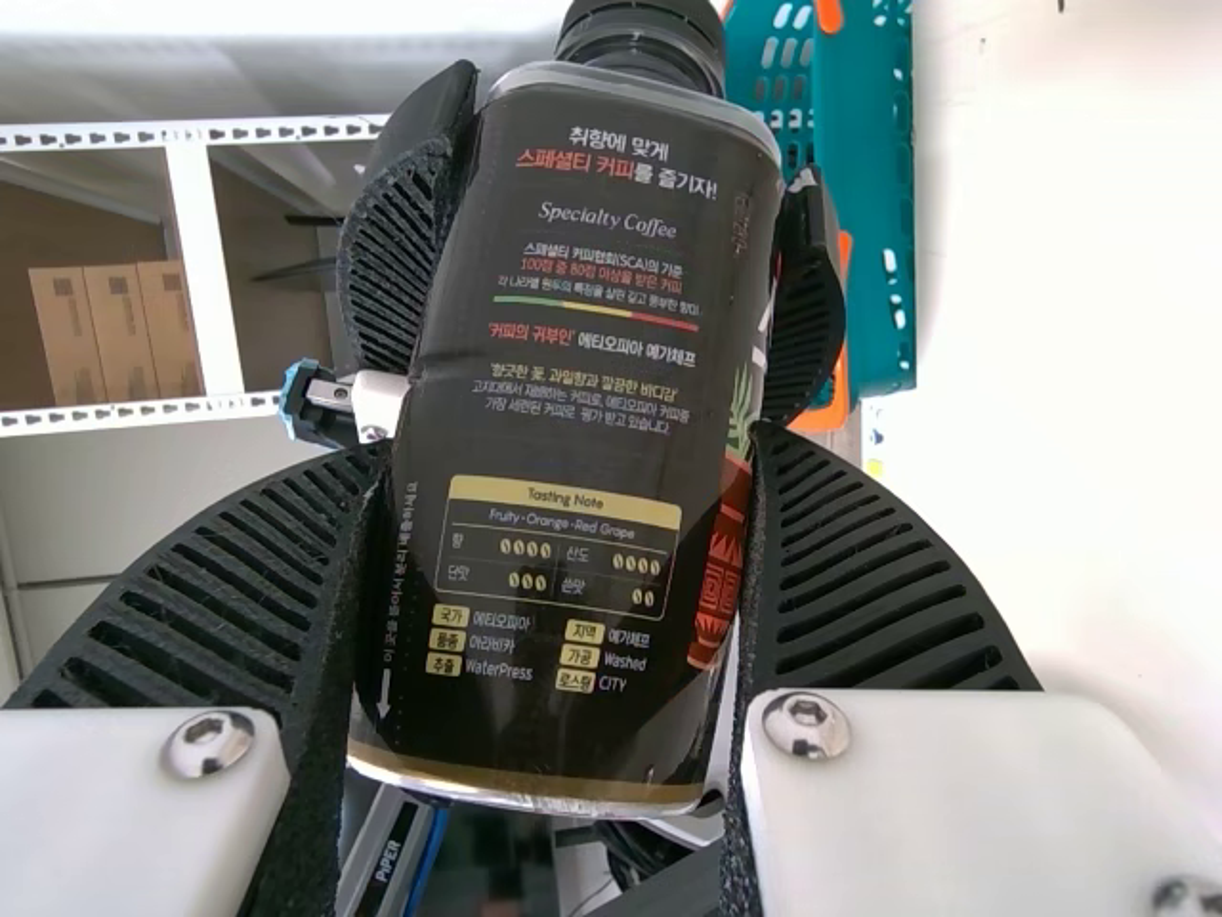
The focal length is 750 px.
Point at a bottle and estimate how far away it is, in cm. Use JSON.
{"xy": [541, 658], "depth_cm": 9.6}
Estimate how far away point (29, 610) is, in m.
2.513
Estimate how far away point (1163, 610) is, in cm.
33.9
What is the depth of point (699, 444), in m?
0.104
